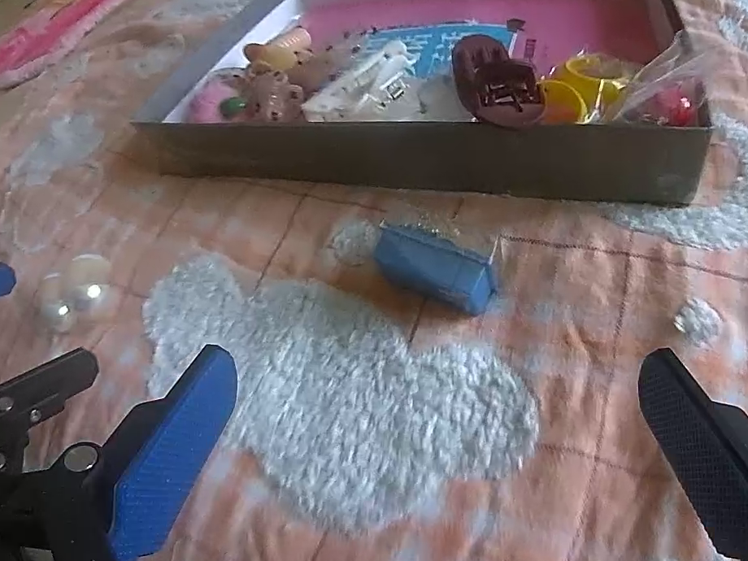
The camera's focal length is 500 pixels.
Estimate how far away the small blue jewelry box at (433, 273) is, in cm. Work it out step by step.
Real span ≈ 2.2 cm
Edges: (429, 296), (442, 236)
Span in pixels = √((442 - 429)² + (296 - 236)²) = 61 px
Distance from the camera = focal length · real span / span in pixels = 500 · 2.2 / 61 = 18.0 cm
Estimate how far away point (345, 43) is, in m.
0.274
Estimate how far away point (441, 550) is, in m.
0.132
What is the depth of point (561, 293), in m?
0.185
